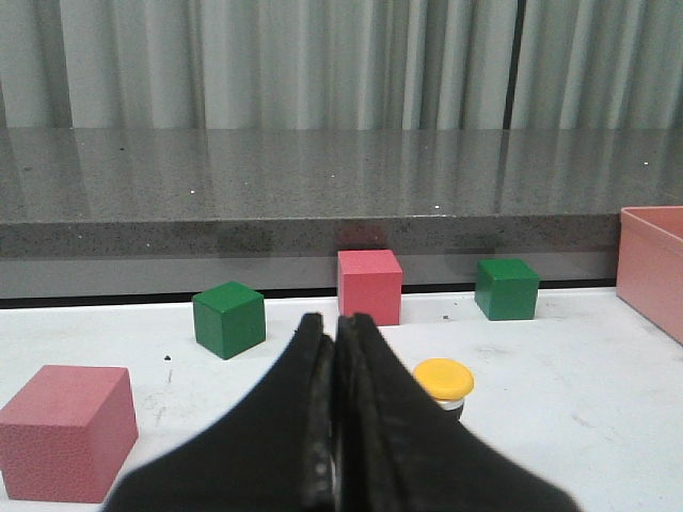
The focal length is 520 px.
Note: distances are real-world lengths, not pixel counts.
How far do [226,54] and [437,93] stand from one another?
0.47 metres

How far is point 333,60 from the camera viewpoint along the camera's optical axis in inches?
44.81

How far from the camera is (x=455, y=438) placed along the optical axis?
69 millimetres

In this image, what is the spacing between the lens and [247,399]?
77 millimetres

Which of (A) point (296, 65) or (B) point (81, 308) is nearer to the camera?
(B) point (81, 308)

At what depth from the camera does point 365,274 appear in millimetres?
512

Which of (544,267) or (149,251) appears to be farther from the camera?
(544,267)

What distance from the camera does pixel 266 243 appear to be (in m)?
0.57

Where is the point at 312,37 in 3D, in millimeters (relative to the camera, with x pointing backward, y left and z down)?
(-1087, 62, -402)

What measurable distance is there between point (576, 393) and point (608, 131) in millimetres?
917

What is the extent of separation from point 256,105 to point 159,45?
225 mm

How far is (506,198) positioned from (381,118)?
0.59 m

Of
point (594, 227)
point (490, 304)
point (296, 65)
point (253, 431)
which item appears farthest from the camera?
point (296, 65)

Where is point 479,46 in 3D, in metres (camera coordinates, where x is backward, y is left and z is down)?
(-1.152, -0.300, -0.407)

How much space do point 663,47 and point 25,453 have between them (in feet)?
4.57

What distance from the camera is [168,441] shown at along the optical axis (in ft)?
1.24

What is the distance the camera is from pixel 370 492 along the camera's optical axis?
0.07 meters

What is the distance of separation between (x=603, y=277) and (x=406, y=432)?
2.097 feet

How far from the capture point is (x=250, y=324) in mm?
485

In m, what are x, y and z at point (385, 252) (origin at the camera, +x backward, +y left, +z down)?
(-0.562, -0.047, 0.021)

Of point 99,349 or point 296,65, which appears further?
point 296,65

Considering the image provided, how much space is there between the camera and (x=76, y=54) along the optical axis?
104.8 cm

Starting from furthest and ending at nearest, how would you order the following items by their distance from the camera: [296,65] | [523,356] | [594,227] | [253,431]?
[296,65]
[594,227]
[523,356]
[253,431]
